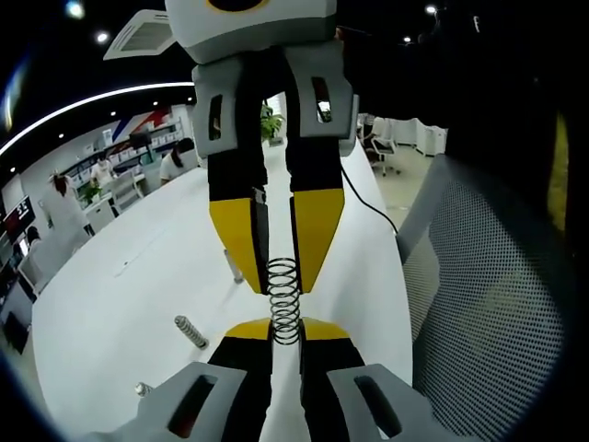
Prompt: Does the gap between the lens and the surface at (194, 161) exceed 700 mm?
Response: Yep

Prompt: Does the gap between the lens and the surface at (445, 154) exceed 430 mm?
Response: Nope

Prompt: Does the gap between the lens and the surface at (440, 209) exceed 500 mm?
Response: Nope

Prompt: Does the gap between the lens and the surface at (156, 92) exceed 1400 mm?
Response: Yep

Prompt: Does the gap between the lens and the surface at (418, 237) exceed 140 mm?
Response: Yep

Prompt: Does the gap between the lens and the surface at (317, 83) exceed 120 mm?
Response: Nope

